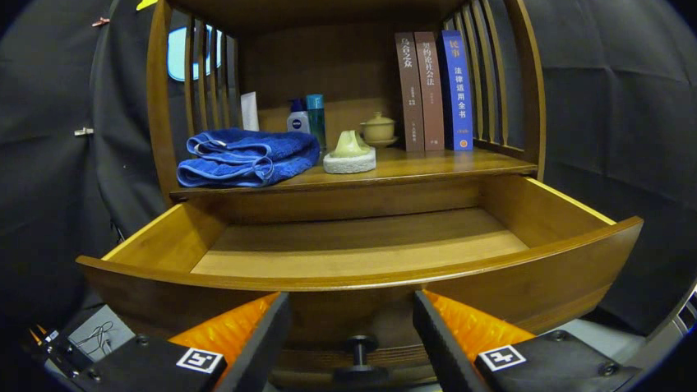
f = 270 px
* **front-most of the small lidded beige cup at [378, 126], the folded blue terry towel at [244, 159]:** The folded blue terry towel
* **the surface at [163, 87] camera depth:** 28.0 cm
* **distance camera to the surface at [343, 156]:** 35.1 cm
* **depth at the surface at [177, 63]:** 79.1 cm
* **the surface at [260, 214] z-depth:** 46.2 cm
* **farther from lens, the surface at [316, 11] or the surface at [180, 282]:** The surface at [316, 11]
